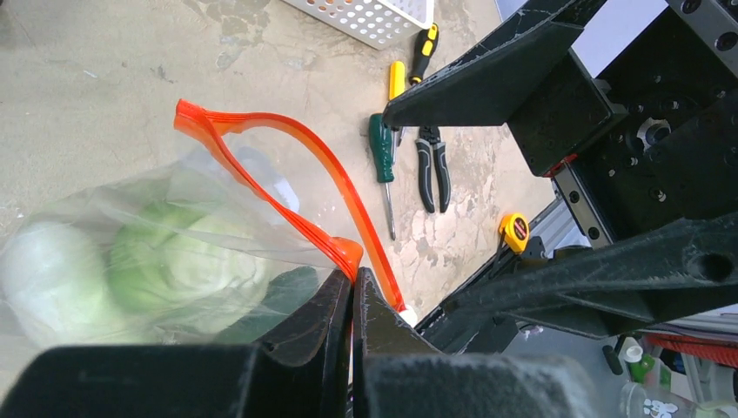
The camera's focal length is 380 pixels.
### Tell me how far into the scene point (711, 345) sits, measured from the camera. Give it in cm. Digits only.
72.8

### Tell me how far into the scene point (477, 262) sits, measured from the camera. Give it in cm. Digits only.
59.0

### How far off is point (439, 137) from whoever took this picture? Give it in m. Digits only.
0.561

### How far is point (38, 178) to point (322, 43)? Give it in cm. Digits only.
31.1

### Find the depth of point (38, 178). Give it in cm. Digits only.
27.7

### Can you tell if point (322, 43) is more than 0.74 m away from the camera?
no

